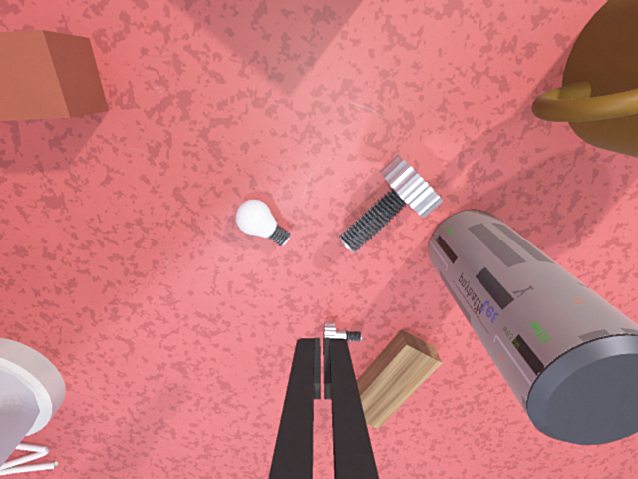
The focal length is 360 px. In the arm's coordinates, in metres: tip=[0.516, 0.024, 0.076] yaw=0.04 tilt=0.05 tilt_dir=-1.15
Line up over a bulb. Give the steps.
Bulb: at (260, 222)
Spot straight below the gripper: (316, 211)
Offset right in the picture ≈ -0.034 m
Offset up in the picture ≈ 0.001 m
Picture right, in the arm's axes = (cos(yaw), sin(yaw)) = (cos(0.04), sin(0.04)) = (0.999, 0.040)
Picture up, in the arm's axes = (-sin(yaw), cos(yaw)) = (-0.040, 0.999)
Move = offset right × picture right + offset up × picture up = -0.034 × (0.999, 0.040) + 0.001 × (-0.040, 0.999) = (-0.034, 0.000) m
New position = tip + move = (0.516, 0.024) + (-0.034, 0.000) = (0.482, 0.024) m
Distance to move = √((-0.034)² + 0.000²) = 0.034 m
Lined up to begin with (within 0.02 m)? 0.034 ≥ 0.02, so no
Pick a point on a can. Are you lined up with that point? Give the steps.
Can: at (541, 329)
Spot straight below the gripper: (316, 211)
Offset right in the picture ≈ 0.084 m
Offset up in the picture ≈ -0.007 m
Picture right, in the arm's axes = (cos(yaw), sin(yaw)) = (cos(0.04), sin(0.04)) = (0.999, 0.040)
Picture up, in the arm's axes = (-sin(yaw), cos(yaw)) = (-0.040, 0.999)
Move = offset right × picture right + offset up × picture up = 0.084 × (0.999, 0.040) + (-0.007) × (-0.040, 0.999) = (0.084, -0.004) m
New position = tip + move = (0.516, 0.024) + (0.084, -0.004) = (0.600, 0.020) m
Distance to move = √(0.084² + (-0.004)²) = 0.084 m
Lined up (within 0.02 m)? 0.084 ≥ 0.02, so no
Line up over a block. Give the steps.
Block: at (395, 376)
Spot straight below the gripper: (316, 211)
Offset right in the picture ≈ 0.058 m
Offset up in the picture ≈ -0.129 m
Picture right, in the arm's axes = (cos(yaw), sin(yaw)) = (cos(0.04), sin(0.04)) = (0.999, 0.040)
Picture up, in the arm's axes = (-sin(yaw), cos(yaw)) = (-0.040, 0.999)
Move = offset right × picture right + offset up × picture up = 0.058 × (0.999, 0.040) + (-0.129) × (-0.040, 0.999) = (0.063, -0.127) m
New position = tip + move = (0.516, 0.024) + (0.063, -0.127) = (0.579, -0.103) m
Distance to move = √(0.063² + (-0.127)²) = 0.142 m
Lined up to begin with (within 0.02 m)? 0.142 ≥ 0.02, so no
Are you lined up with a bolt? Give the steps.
Bolt: at (392, 203)
Spot straight below the gripper: (316, 211)
Offset right in the picture ≈ 0.045 m
Offset up in the picture ≈ 0.012 m
Picture right, in the arm's axes = (cos(yaw), sin(yaw)) = (cos(0.04), sin(0.04)) = (0.999, 0.040)
Picture up, in the arm's axes = (-sin(yaw), cos(yaw)) = (-0.040, 0.999)
Move = offset right × picture right + offset up × picture up = 0.045 × (0.999, 0.040) + 0.012 × (-0.040, 0.999) = (0.044, 0.014) m
New position = tip + move = (0.516, 0.024) + (0.044, 0.014) = (0.560, 0.038) m
Distance to move = √(0.044² + 0.014²) = 0.046 m
Lined up (within 0.02 m)? 0.046 ≥ 0.02, so no
